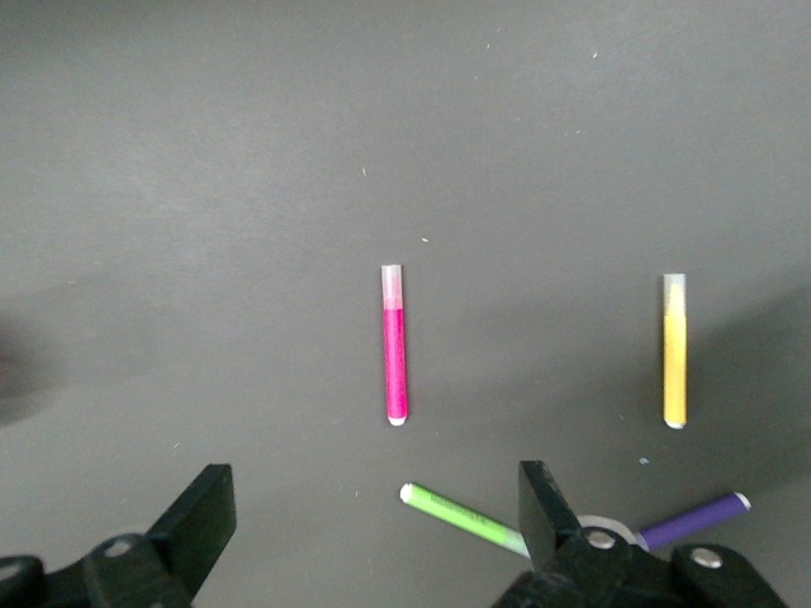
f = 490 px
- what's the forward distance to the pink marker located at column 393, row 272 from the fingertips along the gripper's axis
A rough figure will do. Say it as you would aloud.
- Two hundred forty-two millimetres
